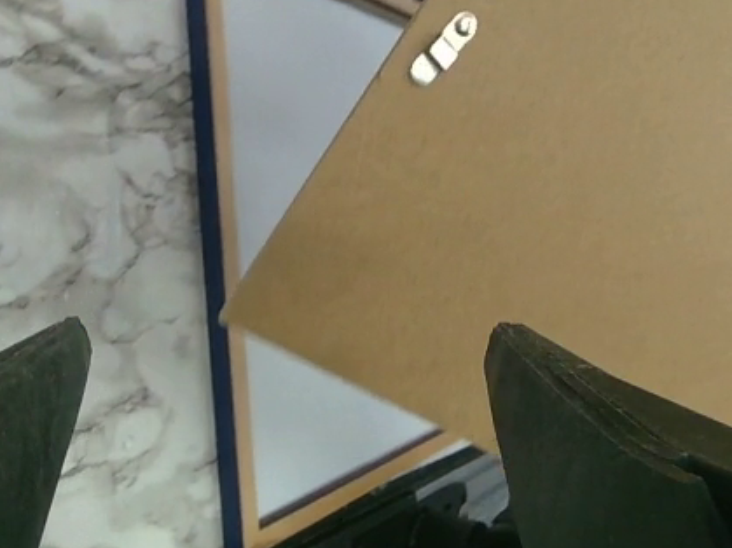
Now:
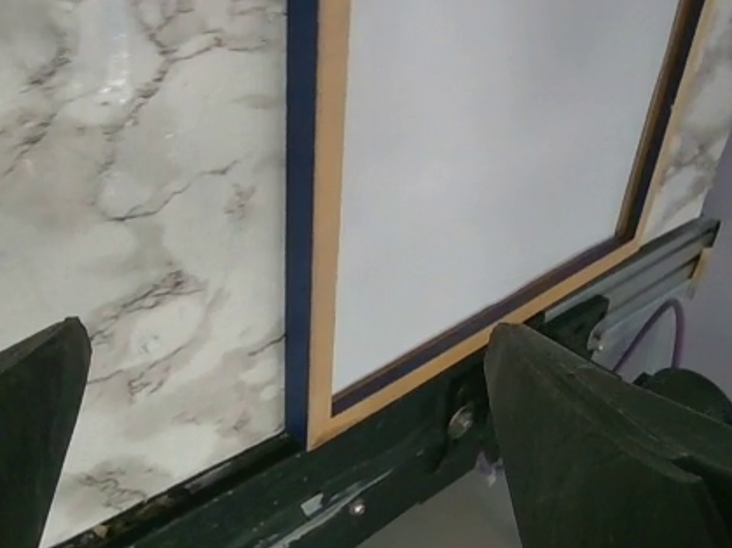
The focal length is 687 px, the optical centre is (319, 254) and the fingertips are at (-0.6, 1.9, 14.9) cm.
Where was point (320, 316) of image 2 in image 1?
[242, 439]
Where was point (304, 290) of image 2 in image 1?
[229, 420]
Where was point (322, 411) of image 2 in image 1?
[252, 522]
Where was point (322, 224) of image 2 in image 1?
[235, 363]
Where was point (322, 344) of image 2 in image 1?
[245, 458]
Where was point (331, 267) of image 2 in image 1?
[244, 394]
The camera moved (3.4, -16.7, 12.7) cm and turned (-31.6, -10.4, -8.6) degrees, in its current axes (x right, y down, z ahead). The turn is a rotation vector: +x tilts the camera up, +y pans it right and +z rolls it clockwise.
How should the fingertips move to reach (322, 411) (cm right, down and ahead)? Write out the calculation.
Same point in image 1: (252, 522)
Lens distortion: small
Corrected for the turn = (252, 522) rotated by (31.6, 10.4, 8.6) degrees = (371, 127)
Parallax in y = 127 - 411 = -284 px
Pixels from centre = 127 - 254 = -127 px
Depth = (focal length * move down - pixels from centre * move ahead) / parallax = (687 * (-16.7) - (-127) * 12.7) / (-284) = (-11472.9 - (-1612.9)) / (-284) = -9860 / (-284) = 34.7 cm
Right of the camera = (x - centre x) * depth / focal length = (322 - 319) * 34.7 / 687 = 0.2 cm
Down from the camera = (y - centre y) * depth / focal length = (411 - 254) * 34.7 / 687 = 7.9 cm
From the fingertips = (right, down, depth) - fingertips = (0.2, 7.9, 34.7) - (-0.6, 1.9, 14.9) = (0.8, 6.0, 19.8) cm
Is that point where the fingertips would close? no
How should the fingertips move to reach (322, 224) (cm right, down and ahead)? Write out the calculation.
Same point in image 1: (235, 363)
Lens distortion: small
Corrected for the turn = (235, 363) rotated by (31.6, 10.4, 8.6) degrees = (376, -36)
Parallax in y = -36 - 224 = -260 px
Pixels from centre = -36 - 254 = -290 px
Depth = (focal length * move down - pixels from centre * move ahead) / parallax = (687 * (-16.7) - (-290) * 12.7) / (-260) = (-11472.9 - (-3683)) / (-260) = -7789.9 / (-260) = 30.0 cm
Right of the camera = (x - centre x) * depth / focal length = (322 - 319) * 30.0 / 687 = 0.1 cm
Down from the camera = (y - centre y) * depth / focal length = (224 - 254) * 30.0 / 687 = -1.3 cm
From the fingertips = (right, down, depth) - fingertips = (0.1, -1.3, 30.0) - (-0.6, 1.9, 14.9) = (0.7, -3.2, 15.1) cm
Is that point where the fingertips would close? no
